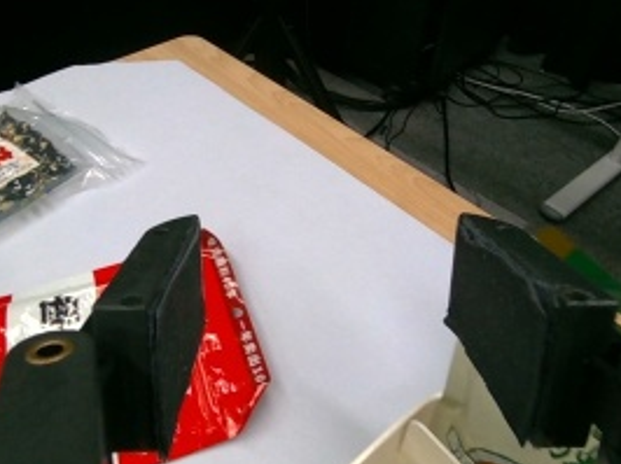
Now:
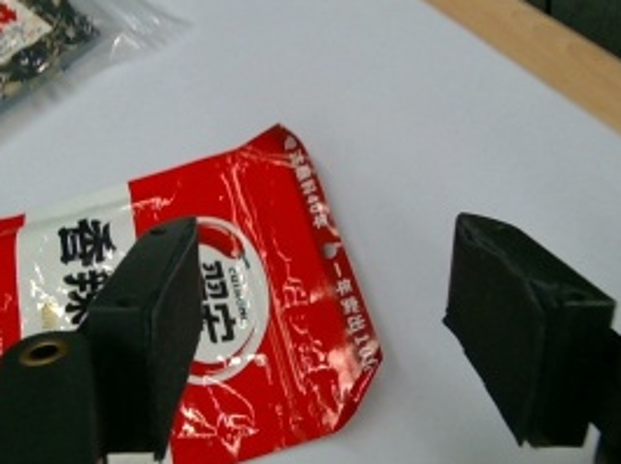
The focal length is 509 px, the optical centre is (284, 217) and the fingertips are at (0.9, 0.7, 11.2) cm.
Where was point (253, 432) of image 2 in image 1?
[178, 440]
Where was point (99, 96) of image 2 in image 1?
[72, 213]
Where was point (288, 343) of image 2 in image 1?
[205, 378]
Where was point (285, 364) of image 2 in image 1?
[203, 393]
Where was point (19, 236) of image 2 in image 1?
[9, 308]
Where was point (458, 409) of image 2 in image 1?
[327, 418]
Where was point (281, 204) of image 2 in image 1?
[204, 283]
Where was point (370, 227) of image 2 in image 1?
[267, 299]
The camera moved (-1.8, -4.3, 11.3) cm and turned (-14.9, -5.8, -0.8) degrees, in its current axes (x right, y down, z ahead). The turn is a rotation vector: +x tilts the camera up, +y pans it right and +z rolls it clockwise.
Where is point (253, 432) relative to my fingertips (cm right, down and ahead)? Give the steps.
Same point in image 1: (178, 440)
Lens distortion: small
Corrected for the turn = (178, 440) rotated by (14.9, 5.8, 0.8) degrees = (235, 292)
Parallax in y = 292 − 432 = -140 px
Pixels from centre = 292 − 217 = 75 px
Depth = (focal length × move down − pixels from centre × move ahead) / parallax = (509 × (-4.3) − 75 × 11.3) / (-140) = (-2188.7 − 847.5) / (-140) = -3036.2 / (-140) = 21.7 cm
Right of the camera = (x − centre x) × depth / focal length = (253 − 284) × 21.7 / 509 = -1.3 cm
Down from the camera = (y − centre y) × depth / focal length = (432 − 217) × 21.7 / 509 = 9.2 cm
From the fingertips = (right, down, depth) − fingertips = (-1.3, 9.2, 21.7) − (0.9, 0.7, 11.2) = (-2.2, 8.5, 10.5) cm
If I closed now, would that point be between the fingertips? no
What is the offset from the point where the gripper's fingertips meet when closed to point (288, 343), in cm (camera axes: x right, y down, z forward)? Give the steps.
Same point in image 1: (205, 378)
Lens distortion: small
Corrected for the turn = (205, 378) rotated by (14.9, 5.8, 0.8) degrees = (259, 239)
Parallax in y = 239 − 343 = -104 px
Pixels from centre = 239 − 217 = 22 px
Depth = (focal length × move down − pixels from centre × move ahead) / parallax = (509 × (-4.3) − 22 × 11.3) / (-104) = (-2188.7 − 248.6) / (-104) = -2437.3 / (-104) = 23.4 cm
Right of the camera = (x − centre x) × depth / focal length = (288 − 284) × 23.4 / 509 = 0.2 cm
Down from the camera = (y − centre y) × depth / focal length = (343 − 217) × 23.4 / 509 = 5.8 cm
From the fingertips = (right, down, depth) − fingertips = (0.2, 5.8, 23.4) − (0.9, 0.7, 11.2) = (-0.7, 5.1, 12.2) cm
If I closed now, would that point be between the fingertips? no
